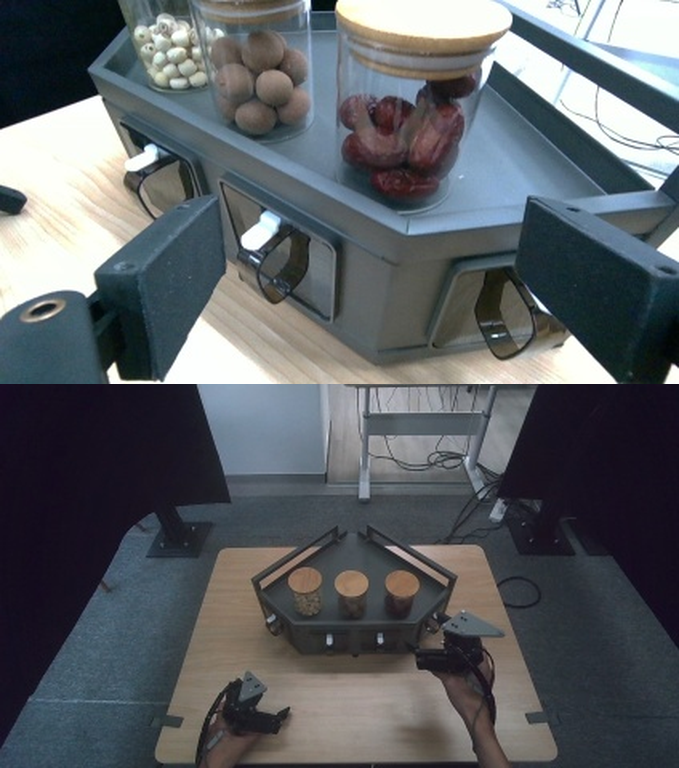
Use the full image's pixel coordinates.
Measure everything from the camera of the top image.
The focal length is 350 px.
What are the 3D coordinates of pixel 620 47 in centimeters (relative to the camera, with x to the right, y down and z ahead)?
(107.9, -56.0, 132.7)

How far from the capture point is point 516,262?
0.095m

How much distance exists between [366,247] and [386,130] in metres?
0.047

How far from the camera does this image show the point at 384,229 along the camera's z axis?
12.7 centimetres

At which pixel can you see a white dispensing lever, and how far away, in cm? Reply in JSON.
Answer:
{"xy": [261, 232], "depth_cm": 16.2}

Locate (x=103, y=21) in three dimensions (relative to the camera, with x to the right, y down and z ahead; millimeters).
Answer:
(-659, -482, 970)

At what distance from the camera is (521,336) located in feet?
0.521

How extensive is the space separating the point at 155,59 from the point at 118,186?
0.502 ft

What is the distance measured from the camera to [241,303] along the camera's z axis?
0.234 meters

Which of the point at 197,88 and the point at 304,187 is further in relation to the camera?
the point at 197,88

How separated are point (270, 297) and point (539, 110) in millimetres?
186

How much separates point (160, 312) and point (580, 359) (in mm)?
244

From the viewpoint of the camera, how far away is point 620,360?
6.5cm

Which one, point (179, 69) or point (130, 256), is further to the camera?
point (179, 69)

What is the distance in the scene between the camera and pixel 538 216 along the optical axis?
8.6 centimetres

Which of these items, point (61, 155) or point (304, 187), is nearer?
point (304, 187)

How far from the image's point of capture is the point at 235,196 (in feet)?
0.584

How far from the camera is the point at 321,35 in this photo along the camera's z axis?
31.9cm
